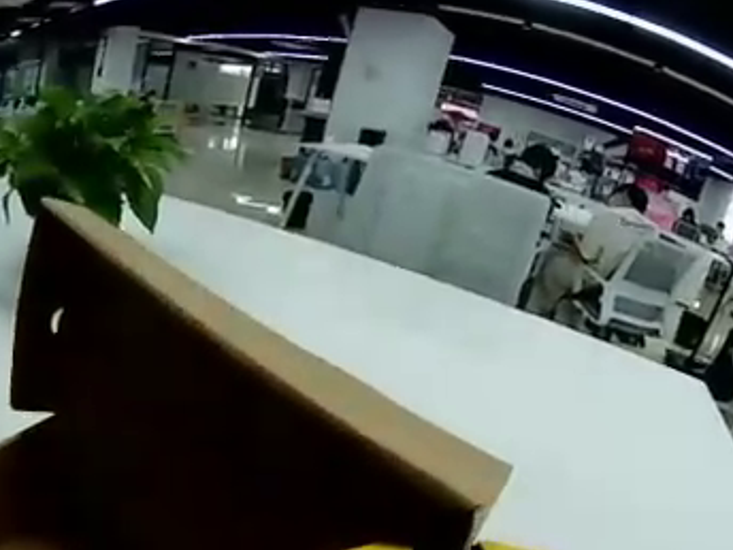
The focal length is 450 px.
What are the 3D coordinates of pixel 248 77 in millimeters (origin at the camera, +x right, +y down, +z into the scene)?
(-1698, -2777, 5725)

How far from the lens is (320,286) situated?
32.28 inches

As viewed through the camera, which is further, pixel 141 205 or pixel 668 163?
pixel 668 163

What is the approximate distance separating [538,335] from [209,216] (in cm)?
83.4

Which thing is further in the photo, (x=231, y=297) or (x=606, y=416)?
(x=231, y=297)

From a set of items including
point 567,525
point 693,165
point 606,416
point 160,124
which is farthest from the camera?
point 693,165

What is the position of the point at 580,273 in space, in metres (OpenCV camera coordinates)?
(1.272, -0.033, 2.481)

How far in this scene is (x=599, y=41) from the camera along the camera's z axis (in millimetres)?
4120

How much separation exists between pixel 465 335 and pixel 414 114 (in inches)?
205.01

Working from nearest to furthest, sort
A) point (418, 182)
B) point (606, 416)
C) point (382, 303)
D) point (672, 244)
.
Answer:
point (606, 416) → point (382, 303) → point (418, 182) → point (672, 244)

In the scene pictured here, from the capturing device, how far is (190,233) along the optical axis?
957 millimetres

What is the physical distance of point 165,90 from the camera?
5.834 m

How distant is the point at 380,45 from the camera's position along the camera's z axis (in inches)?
207.56

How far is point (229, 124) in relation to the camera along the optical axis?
5.884 metres

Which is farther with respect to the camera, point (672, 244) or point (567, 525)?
point (672, 244)

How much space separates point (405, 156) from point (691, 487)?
3.060 ft

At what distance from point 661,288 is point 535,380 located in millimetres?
2046

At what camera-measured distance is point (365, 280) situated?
89.0 centimetres

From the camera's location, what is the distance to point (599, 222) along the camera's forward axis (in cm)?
222.4

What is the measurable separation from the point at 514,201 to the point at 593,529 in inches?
30.09

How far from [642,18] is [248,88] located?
15.967 feet

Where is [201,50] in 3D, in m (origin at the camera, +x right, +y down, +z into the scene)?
(-2.448, -3.296, 5.627)

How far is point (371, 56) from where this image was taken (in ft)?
17.502
